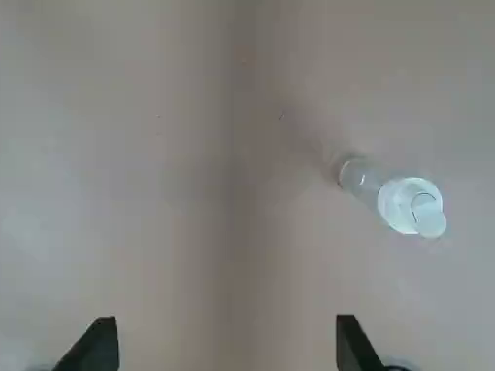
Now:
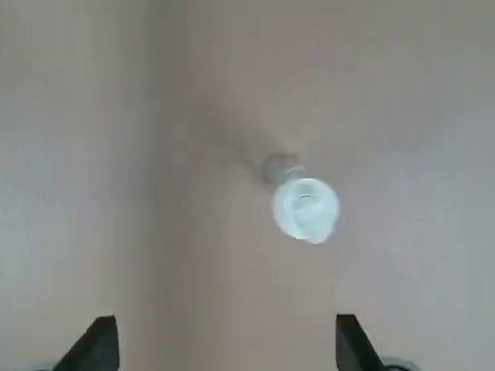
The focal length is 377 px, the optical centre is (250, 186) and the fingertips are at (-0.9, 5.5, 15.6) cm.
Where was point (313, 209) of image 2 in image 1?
[428, 206]
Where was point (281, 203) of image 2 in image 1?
[390, 201]
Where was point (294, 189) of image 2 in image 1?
[403, 188]
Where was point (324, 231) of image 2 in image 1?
[439, 227]
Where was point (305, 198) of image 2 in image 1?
[422, 195]
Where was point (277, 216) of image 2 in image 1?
[385, 213]
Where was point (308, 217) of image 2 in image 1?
[426, 213]
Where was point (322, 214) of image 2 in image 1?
[436, 211]
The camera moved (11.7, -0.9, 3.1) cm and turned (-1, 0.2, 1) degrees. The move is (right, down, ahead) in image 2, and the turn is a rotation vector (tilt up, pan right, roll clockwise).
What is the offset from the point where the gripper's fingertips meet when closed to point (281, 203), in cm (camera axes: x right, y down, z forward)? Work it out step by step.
Same point in image 1: (390, 201)
Lens distortion: small
Without the rotation = (390, 201) rotated by (1, -0.2, -1) degrees = (389, 192)
Disparity in x = 389 − 281 = 108 px
Pixels from centre = 389 − 250 = 139 px
Depth = (focal length × move right − pixels from centre × move ahead) ÷ disparity = (377 × 11.7 − 139 × 3.1) ÷ 108 = (4410.9 − 430.9) ÷ 108 = 3980 ÷ 108 = 36.9 cm
Right of the camera = (x − centre x) × depth ÷ focal length = (281 − 250) × 36.9 ÷ 377 = 3.0 cm
Down from the camera = (y − centre y) × depth ÷ focal length = (203 − 186) × 36.9 ÷ 377 = 1.7 cm
Offset = (right, down, depth) − fingertips = (3.0, 1.7, 36.9) − (-0.9, 5.5, 15.6) = (3.9, -3.8, 21.3) cm
Is that point where the fingertips would close? no
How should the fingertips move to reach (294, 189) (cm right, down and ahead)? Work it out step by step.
Same point in image 1: (403, 188)
Lens distortion: small
Without the rotation = (403, 188) rotated by (1, -0.2, -1) degrees = (401, 179)
Disparity in x = 401 − 294 = 107 px
Pixels from centre = 401 − 250 = 151 px
Depth = (focal length × move right − pixels from centre × move ahead) ÷ disparity = (377 × 11.7 − 151 × 3.1) ÷ 107 = (4410.9 − 468.1) ÷ 107 = 3942.8 ÷ 107 = 36.8 cm
Right of the camera = (x − centre x) × depth ÷ focal length = (294 − 250) × 36.8 ÷ 377 = 4.3 cm
Down from the camera = (y − centre y) × depth ÷ focal length = (189 − 186) × 36.8 ÷ 377 = 0.3 cm
Offset = (right, down, depth) − fingertips = (4.3, 0.3, 36.8) − (-0.9, 5.5, 15.6) = (5.2, -5.2, 21.2) cm
Is that point where the fingertips would close? no
